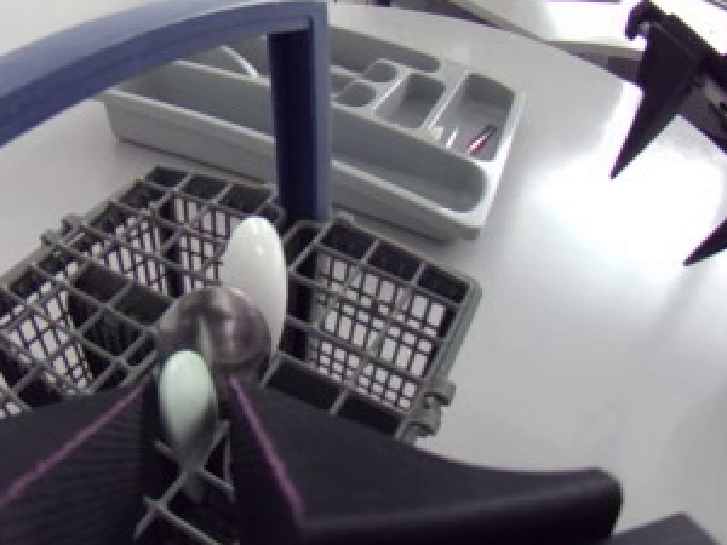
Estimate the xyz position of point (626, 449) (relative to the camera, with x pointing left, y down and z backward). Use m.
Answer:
(-0.162, 0.102, -0.289)

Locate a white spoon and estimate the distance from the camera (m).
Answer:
(255, 267), 0.130 m

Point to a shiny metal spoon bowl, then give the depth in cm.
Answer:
(219,328), 11.7 cm

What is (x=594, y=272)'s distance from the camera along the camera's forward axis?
0.401m

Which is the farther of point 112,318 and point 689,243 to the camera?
point 689,243

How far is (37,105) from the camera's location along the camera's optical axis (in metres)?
0.069

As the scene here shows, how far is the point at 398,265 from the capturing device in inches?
7.85

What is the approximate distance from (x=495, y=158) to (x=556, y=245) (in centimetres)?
8.7

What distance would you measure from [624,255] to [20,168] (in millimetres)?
531

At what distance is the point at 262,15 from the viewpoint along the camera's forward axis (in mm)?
121

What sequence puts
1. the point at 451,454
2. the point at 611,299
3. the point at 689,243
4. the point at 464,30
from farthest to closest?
the point at 464,30
the point at 689,243
the point at 611,299
the point at 451,454

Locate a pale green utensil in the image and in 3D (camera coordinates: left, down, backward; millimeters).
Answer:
(185,398), at (33, 24, -97)

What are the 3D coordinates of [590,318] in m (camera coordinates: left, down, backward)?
(-0.162, 0.033, -0.365)

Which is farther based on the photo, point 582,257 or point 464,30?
point 464,30

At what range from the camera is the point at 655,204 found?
1.613 feet

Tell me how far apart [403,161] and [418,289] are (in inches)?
10.81

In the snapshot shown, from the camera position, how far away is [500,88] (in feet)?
1.871

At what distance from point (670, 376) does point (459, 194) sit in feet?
0.715

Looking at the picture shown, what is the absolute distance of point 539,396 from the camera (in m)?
0.311

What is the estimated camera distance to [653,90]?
0.763 feet
